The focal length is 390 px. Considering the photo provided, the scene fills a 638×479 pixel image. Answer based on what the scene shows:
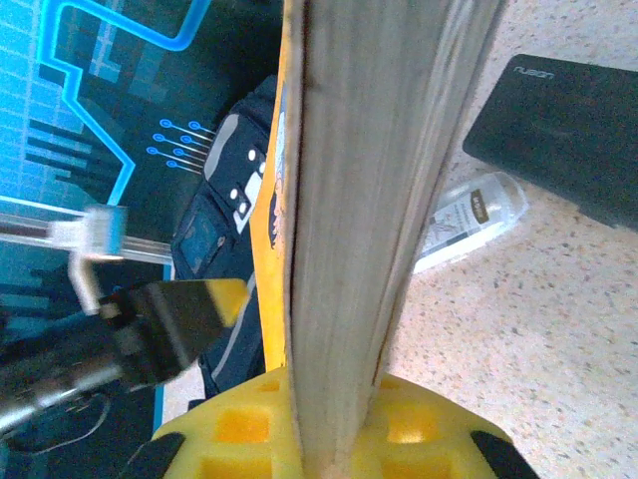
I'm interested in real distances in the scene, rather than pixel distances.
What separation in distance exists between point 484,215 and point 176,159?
0.575 m

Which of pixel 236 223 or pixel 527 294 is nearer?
pixel 527 294

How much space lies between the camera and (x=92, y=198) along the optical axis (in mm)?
757

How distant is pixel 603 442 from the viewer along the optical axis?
0.630 feet

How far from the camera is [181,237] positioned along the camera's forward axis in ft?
2.044

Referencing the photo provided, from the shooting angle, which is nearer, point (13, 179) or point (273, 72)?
point (273, 72)

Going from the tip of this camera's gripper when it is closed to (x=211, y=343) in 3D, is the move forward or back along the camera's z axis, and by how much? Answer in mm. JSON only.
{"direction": "forward", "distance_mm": 162}

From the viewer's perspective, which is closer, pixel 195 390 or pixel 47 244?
pixel 195 390

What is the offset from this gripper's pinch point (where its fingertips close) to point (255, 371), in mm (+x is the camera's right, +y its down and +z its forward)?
(-64, 90, 286)

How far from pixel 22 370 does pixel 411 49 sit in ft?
0.999

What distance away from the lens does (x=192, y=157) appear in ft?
2.238

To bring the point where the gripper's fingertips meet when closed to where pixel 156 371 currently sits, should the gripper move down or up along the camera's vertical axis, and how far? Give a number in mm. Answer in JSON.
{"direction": "down", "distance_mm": 46}

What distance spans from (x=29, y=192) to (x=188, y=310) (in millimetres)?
673

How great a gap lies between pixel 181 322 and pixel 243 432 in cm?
19.0

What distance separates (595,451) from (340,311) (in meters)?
0.215

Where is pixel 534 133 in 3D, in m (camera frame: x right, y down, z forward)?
(0.126, -0.065, 0.227)

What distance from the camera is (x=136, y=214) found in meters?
0.821

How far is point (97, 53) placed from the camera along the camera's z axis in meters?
0.492

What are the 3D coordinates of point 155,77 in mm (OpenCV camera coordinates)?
(-228, -229, 533)

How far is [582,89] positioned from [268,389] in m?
0.230

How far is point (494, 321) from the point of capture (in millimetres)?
249

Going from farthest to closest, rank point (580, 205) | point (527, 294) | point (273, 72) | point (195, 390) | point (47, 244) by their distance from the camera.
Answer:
1. point (47, 244)
2. point (195, 390)
3. point (273, 72)
4. point (527, 294)
5. point (580, 205)

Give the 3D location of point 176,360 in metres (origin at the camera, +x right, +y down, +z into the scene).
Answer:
(-0.091, 0.074, 0.247)

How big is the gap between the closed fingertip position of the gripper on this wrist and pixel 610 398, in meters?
0.180

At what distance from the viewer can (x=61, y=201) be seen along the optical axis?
2.471ft

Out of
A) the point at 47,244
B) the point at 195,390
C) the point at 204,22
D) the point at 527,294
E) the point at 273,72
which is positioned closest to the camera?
the point at 527,294

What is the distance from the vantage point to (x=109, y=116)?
58.5 centimetres
